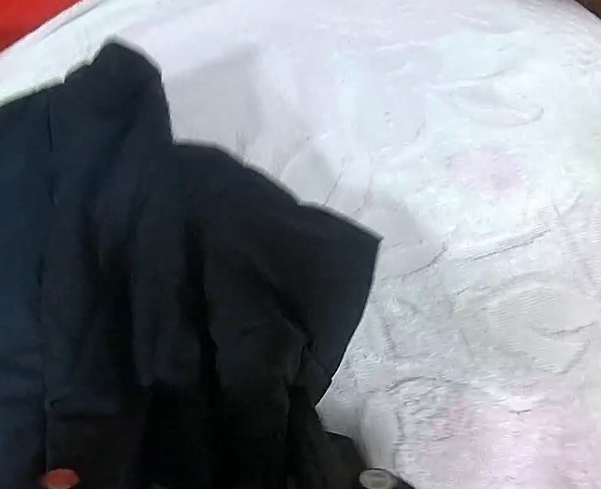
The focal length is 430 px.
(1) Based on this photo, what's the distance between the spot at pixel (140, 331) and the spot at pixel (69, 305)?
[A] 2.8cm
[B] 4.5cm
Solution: A
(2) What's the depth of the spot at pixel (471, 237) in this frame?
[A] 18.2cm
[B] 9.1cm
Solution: A
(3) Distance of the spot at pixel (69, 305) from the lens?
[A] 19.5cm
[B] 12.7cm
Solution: B
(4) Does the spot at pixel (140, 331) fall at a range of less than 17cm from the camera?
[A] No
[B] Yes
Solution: B
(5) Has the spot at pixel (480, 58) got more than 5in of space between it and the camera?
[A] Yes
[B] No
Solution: A
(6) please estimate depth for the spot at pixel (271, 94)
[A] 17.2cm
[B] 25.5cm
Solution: B
